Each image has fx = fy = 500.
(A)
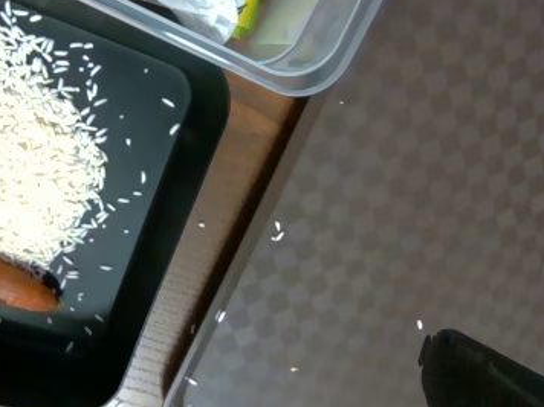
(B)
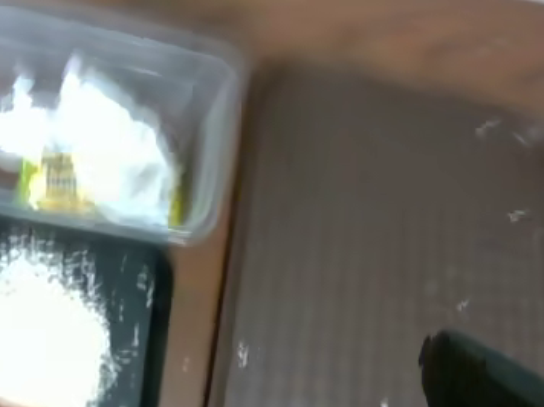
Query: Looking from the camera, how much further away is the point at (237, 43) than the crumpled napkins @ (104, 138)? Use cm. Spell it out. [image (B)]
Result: ten centimetres
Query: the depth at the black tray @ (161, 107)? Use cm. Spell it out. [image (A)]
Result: twenty-four centimetres
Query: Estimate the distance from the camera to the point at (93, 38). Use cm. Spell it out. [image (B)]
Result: thirty-five centimetres
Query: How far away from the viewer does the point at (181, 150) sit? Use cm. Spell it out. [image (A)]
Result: twenty-five centimetres
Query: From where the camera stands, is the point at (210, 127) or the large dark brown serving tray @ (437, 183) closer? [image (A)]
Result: the point at (210, 127)
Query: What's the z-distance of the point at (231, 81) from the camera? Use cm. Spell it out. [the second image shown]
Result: forty-two centimetres
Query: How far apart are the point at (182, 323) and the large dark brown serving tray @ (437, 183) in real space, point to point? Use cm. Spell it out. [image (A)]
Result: seventeen centimetres
